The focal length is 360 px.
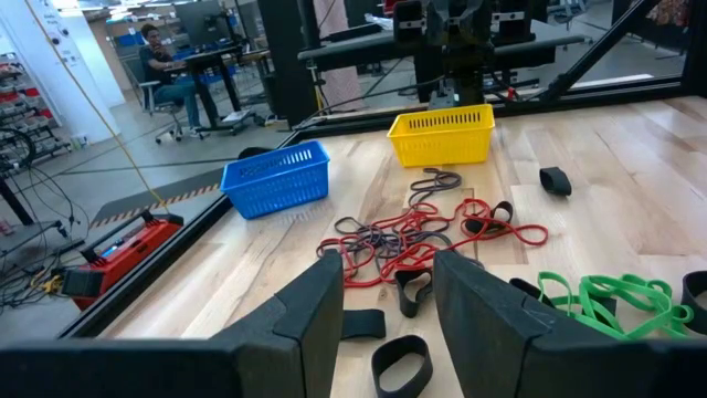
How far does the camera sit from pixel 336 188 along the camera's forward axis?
540 mm

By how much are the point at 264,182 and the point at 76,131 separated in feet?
17.928

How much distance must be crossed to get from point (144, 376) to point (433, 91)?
879mm

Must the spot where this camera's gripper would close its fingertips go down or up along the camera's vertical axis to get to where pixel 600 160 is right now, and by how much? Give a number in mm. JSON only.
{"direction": "up", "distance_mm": 72}

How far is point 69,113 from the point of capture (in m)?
4.477

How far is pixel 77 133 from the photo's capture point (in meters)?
4.595

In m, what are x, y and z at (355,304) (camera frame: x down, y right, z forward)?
(0.091, -0.001, 0.319)

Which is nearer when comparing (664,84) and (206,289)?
(206,289)

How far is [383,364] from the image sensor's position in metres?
0.252

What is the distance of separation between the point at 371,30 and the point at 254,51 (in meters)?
3.053

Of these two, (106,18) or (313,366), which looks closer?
(313,366)

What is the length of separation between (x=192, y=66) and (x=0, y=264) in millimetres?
2291

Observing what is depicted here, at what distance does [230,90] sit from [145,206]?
77.57 inches

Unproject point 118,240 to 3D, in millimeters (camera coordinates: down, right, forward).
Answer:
(169, -1054, 1572)

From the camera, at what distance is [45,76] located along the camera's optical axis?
4228 millimetres

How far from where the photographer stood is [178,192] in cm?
305.9

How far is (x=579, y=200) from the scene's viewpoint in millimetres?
389

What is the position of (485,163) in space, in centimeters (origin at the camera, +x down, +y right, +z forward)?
(-5.6, 18.6, 51.6)

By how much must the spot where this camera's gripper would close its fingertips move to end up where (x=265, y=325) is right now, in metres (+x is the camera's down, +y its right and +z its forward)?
(0.002, -0.026, -0.048)

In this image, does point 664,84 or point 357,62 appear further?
point 357,62

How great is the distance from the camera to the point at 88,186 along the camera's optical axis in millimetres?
3675

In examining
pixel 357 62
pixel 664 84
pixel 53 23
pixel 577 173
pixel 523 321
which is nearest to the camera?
pixel 523 321

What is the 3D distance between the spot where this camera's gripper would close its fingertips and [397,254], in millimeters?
259

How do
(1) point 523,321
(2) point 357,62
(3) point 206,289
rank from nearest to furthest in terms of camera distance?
(1) point 523,321, (3) point 206,289, (2) point 357,62

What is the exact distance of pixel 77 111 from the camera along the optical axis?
4511 mm

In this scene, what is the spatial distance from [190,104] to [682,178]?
14.949 ft

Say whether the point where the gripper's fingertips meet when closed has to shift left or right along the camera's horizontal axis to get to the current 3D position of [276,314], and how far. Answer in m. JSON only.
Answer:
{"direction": "left", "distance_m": 0.025}
